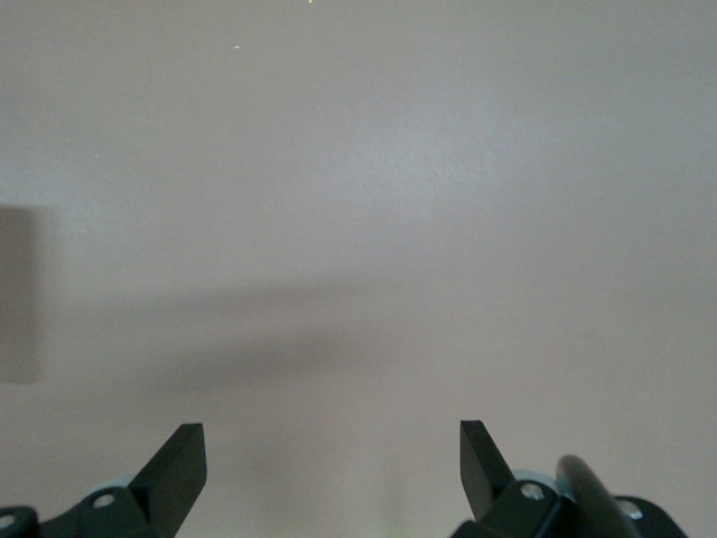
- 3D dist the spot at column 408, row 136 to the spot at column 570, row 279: 0.31m
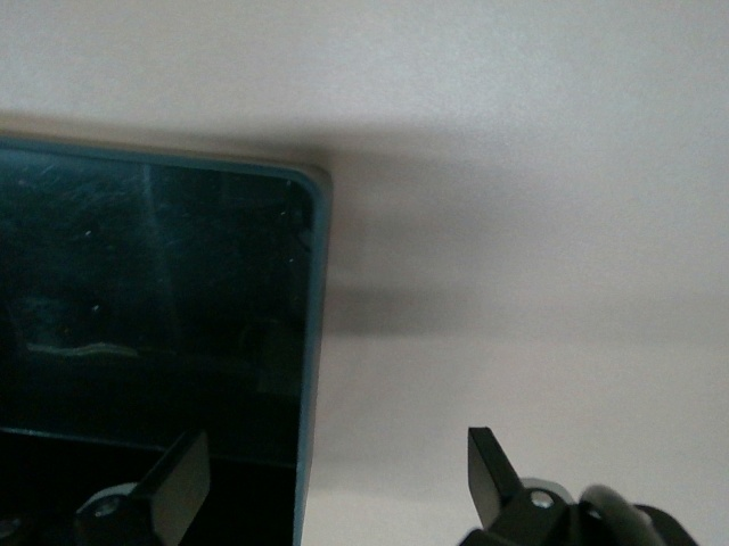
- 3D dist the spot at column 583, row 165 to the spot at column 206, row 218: 0.22m
